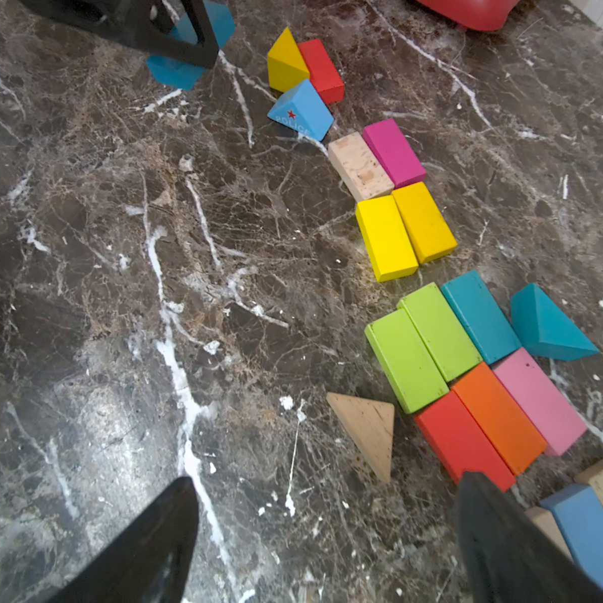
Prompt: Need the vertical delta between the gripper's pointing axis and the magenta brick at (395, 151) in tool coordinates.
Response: Up: 0.065 meters.

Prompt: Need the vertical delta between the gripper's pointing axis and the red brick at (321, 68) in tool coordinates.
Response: Up: 0.126 meters.

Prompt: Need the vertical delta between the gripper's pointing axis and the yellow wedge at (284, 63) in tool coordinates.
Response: Up: 0.127 meters.

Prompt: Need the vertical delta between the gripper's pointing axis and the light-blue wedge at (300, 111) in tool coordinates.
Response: Up: 0.092 meters.

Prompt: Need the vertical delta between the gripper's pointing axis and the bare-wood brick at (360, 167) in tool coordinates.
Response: Up: 0.054 meters.

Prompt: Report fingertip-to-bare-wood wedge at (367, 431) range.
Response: About 0.103 meters.

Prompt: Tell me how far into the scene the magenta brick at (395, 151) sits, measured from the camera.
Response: About 0.284 meters.

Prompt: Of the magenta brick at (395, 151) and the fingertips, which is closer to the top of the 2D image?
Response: The magenta brick at (395, 151).

